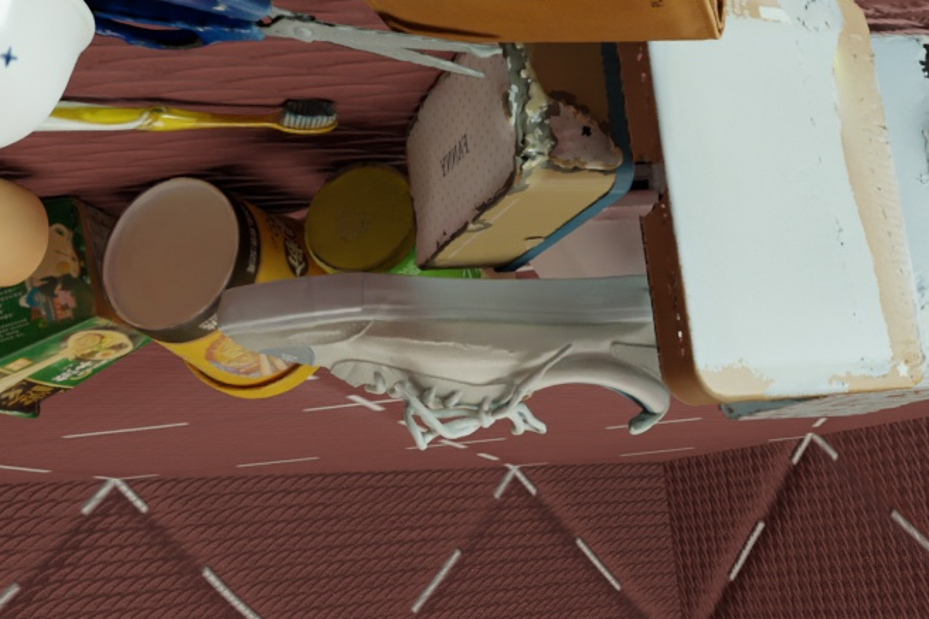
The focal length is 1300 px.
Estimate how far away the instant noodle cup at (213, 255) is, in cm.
78.1
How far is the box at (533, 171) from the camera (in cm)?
62.4
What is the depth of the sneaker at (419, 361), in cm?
68.2
